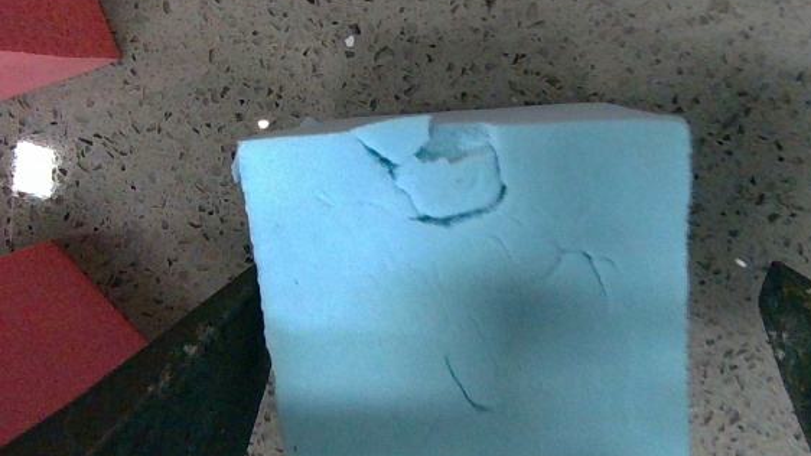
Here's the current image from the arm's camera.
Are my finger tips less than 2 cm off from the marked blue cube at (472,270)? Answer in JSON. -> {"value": false}
